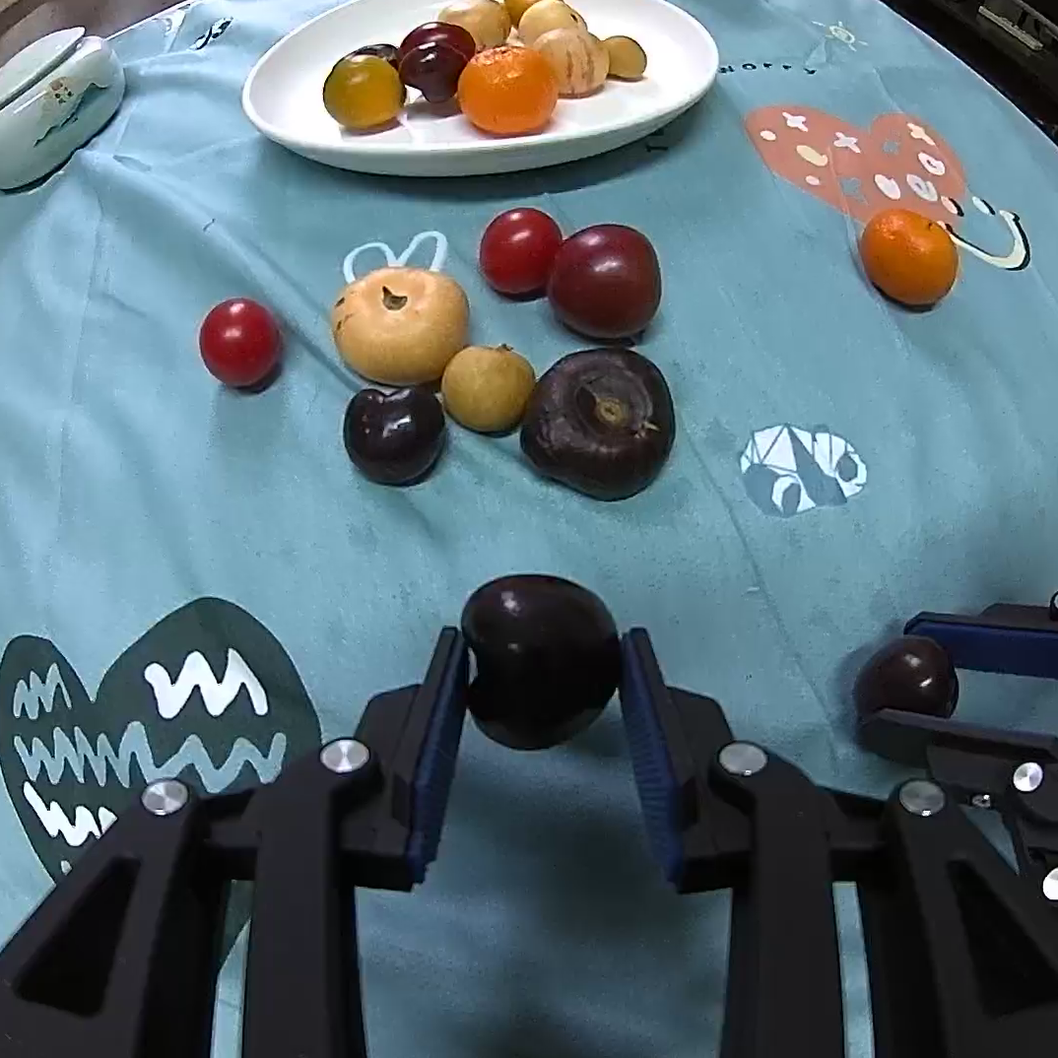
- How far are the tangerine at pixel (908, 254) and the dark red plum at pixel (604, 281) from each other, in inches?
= 5.2
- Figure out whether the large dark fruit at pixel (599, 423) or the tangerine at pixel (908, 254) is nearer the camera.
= large dark fruit
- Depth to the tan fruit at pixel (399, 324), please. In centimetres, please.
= 18.0
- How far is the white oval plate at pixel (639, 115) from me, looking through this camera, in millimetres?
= 212
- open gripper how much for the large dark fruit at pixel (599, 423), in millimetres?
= 44
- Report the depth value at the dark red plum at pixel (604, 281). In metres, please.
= 0.183
